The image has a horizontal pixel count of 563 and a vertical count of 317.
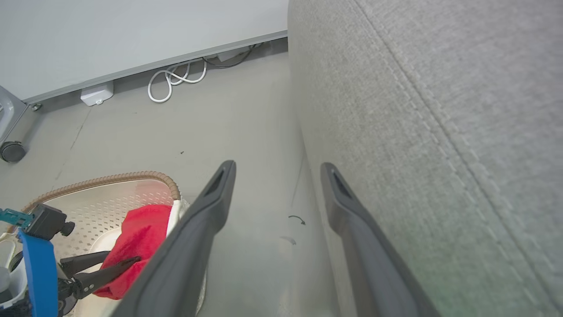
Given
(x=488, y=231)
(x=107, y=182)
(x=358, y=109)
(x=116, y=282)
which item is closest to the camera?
(x=488, y=231)

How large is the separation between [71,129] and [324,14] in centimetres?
81.8

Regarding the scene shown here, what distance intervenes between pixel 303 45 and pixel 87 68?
0.70m

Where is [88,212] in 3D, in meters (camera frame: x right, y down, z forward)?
(-0.337, 0.099, 0.365)

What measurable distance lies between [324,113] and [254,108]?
42.1 centimetres

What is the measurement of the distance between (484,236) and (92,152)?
2.519 ft

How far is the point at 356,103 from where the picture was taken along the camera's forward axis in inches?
5.24

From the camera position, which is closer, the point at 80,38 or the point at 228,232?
the point at 228,232

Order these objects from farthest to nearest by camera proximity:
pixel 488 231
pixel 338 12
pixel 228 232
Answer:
1. pixel 228 232
2. pixel 338 12
3. pixel 488 231

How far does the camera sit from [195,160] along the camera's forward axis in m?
0.51

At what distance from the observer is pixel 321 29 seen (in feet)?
0.61

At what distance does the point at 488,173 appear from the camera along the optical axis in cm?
7.4

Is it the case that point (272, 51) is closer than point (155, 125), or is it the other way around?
point (155, 125)

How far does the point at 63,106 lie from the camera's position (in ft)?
2.30

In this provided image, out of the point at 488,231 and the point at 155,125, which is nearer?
the point at 488,231

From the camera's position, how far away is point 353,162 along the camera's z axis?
134 millimetres

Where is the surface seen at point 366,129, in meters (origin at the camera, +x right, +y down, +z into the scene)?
(0.050, -0.016, 0.124)

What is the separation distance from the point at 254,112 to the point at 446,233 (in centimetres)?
52.8

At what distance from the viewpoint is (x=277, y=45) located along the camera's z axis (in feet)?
2.36

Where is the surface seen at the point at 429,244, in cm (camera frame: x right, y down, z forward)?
(6.1, 3.6, 8.5)

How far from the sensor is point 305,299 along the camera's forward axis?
339 millimetres

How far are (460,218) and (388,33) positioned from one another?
106 millimetres

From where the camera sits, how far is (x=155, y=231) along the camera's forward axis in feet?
1.03
